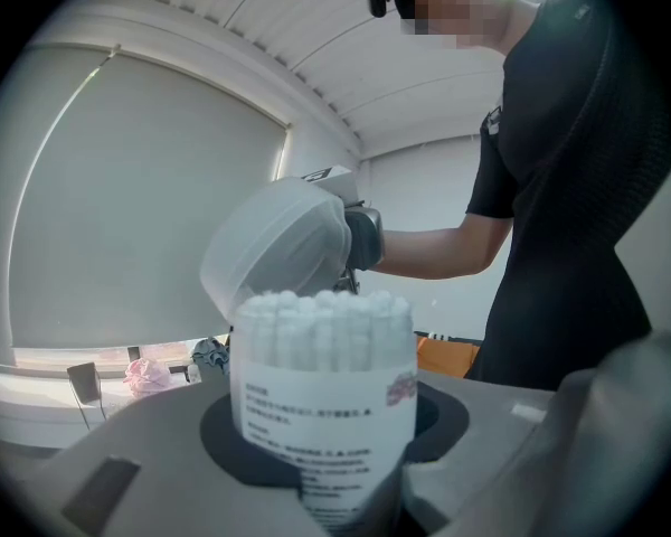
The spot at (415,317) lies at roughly 5.2 ft from the camera.
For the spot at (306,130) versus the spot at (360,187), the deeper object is the spot at (360,187).
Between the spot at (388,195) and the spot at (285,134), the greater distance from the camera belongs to the spot at (388,195).
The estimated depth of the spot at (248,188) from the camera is 4.0 ft.
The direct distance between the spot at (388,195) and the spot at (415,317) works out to 4.7 ft.
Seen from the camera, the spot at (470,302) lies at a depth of 4.3 ft.
